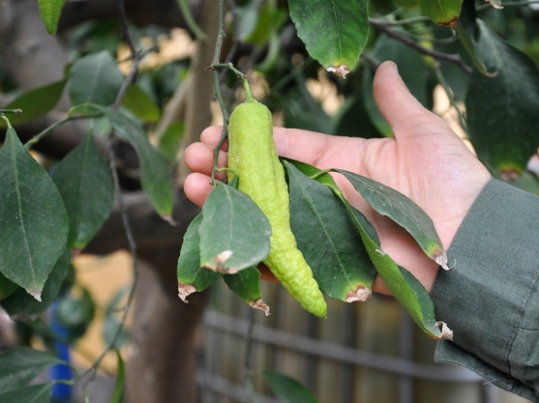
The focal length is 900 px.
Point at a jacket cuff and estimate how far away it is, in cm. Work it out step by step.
Pixel: (495, 278)
Endpoints: (468, 367), (519, 189)
Span in pixels = sqrt((519 - 468)**2 + (367 - 189)**2) = 185 px
True span ~ 10.9 cm
Distance = focal length * true span / span in pixels = 900 * 10.9 / 185 = 53.0 cm
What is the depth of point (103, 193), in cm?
57.7
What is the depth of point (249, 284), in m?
0.445
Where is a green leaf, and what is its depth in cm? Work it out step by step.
Pixel: (506, 107)
Endpoints: (483, 22), (512, 179)
Span in pixels = sqrt((512 - 483)**2 + (179 - 22)**2) = 160 px
True span ~ 10.8 cm
Distance = focal length * true span / span in pixels = 900 * 10.8 / 160 = 60.8 cm
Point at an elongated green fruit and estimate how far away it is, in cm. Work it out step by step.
Pixel: (270, 198)
Endpoints: (239, 105), (311, 312)
Span in pixels = sqrt((311 - 239)**2 + (312 - 105)**2) = 219 px
True span ~ 11.3 cm
Distance = focal length * true span / span in pixels = 900 * 11.3 / 219 = 46.4 cm
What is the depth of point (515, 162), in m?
0.604
